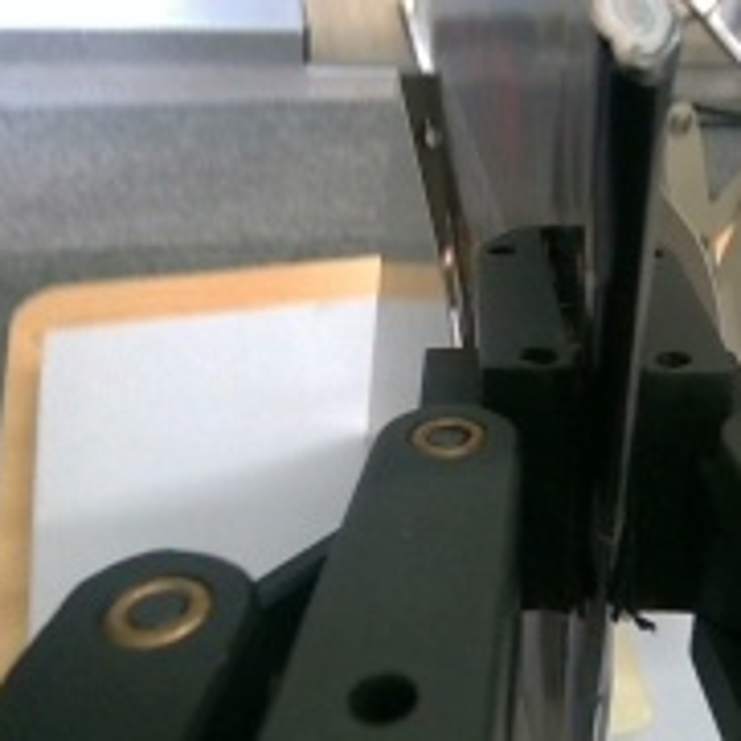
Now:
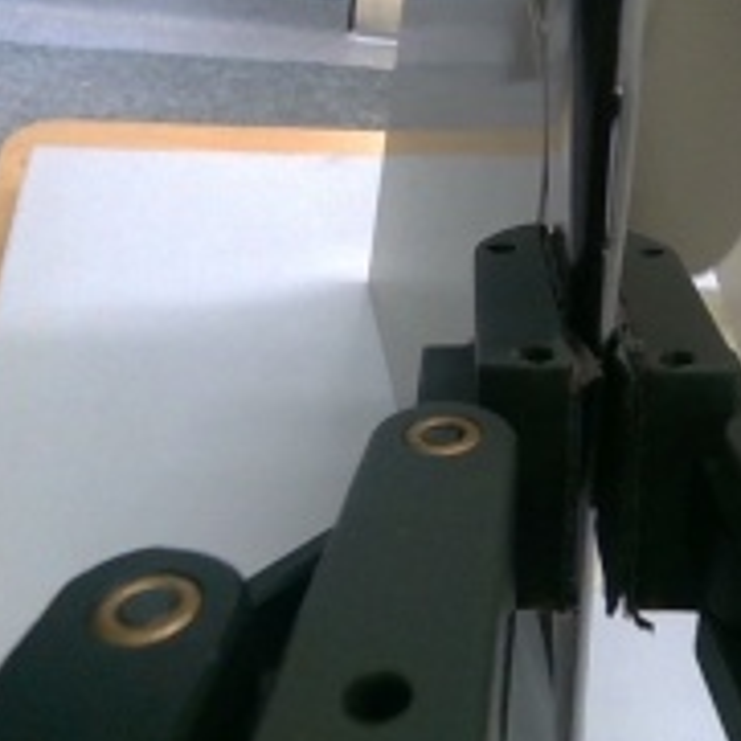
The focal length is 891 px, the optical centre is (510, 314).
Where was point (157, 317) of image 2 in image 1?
[183, 494]
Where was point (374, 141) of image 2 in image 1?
[367, 272]
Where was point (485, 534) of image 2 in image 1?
on the gripper
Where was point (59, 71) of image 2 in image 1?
[21, 135]
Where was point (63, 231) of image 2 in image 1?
[86, 415]
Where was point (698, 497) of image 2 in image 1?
on the gripper
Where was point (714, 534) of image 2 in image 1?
on the gripper
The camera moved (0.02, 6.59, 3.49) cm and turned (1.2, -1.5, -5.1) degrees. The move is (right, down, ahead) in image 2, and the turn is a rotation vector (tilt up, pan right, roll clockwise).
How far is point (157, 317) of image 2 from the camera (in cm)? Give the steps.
Match in image 1: (183, 494)
Lens distortion: small
Without the rotation = (183, 494) rotated by (-1.2, 1.5, 5.1) degrees = (193, 483)
Disparity in y = 483 - 317 = 166 px
Pixels from centre = 483 - 314 = 169 px
Depth = (focal length * move down - pixels from centre * move ahead) / disparity = (891 * 6.59 - 169 * 3.49) / 166 = (5871.69 - 589.81) / 166 = 5281.88 / 166 = 31.8 cm
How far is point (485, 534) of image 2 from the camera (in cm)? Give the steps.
Match in image 1: it moves with the camera, so can't triangulate
Estimated depth ~ 6.4 cm
